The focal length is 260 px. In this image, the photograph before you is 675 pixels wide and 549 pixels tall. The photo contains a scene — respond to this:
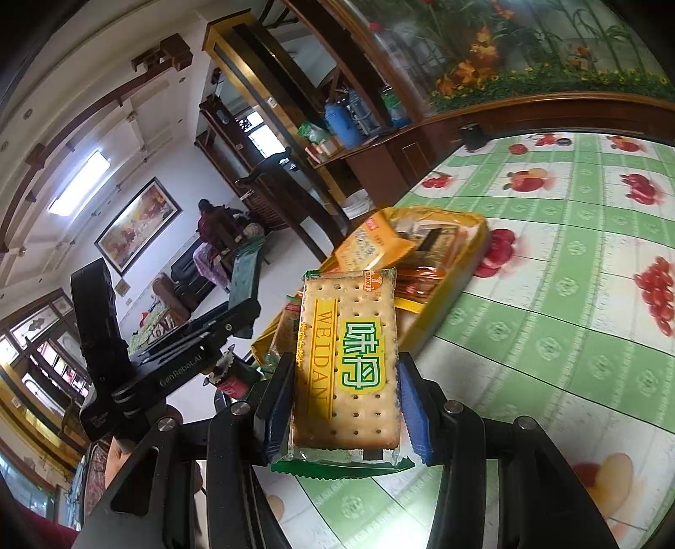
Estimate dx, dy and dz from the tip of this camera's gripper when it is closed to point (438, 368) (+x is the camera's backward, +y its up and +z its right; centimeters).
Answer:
(-8.0, -3.1, 8.1)

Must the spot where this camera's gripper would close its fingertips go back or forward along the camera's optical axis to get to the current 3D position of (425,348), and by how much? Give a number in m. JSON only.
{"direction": "forward", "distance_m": 0.103}

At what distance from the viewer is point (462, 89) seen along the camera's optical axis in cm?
89.4

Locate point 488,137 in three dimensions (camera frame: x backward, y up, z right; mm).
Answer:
(-484, 378, 357)

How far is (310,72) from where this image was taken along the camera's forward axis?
3.28 metres

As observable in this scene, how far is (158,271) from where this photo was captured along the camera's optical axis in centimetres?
409.5

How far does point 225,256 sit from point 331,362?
129.32 inches

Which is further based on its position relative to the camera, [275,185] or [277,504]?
[275,185]

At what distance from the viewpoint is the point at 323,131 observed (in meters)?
1.78

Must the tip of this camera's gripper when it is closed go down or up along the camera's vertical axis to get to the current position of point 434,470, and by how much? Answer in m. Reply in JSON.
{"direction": "down", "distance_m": 0.092}

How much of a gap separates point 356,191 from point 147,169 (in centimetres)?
445.2

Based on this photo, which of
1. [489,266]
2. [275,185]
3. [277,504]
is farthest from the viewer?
[275,185]

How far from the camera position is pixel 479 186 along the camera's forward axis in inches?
14.68

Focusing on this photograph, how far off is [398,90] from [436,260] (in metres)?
1.40

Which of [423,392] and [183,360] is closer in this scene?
[423,392]

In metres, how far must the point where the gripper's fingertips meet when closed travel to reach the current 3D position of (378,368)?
0.03

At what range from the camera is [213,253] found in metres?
2.98

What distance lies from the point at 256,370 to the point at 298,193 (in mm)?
886

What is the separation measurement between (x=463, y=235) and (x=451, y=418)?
0.789 ft

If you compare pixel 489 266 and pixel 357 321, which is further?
pixel 489 266

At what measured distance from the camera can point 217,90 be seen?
7.756 feet

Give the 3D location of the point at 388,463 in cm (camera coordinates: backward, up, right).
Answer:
(-9.1, -7.3, 1.9)

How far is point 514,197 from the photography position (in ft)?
0.99

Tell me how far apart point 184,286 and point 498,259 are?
469.8 centimetres

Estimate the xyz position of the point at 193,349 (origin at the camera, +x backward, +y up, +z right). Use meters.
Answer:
(-0.139, -0.036, -0.093)

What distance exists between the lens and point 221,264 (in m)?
3.07

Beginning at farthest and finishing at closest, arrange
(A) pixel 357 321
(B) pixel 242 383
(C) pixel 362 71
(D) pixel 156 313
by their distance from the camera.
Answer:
(D) pixel 156 313, (C) pixel 362 71, (B) pixel 242 383, (A) pixel 357 321
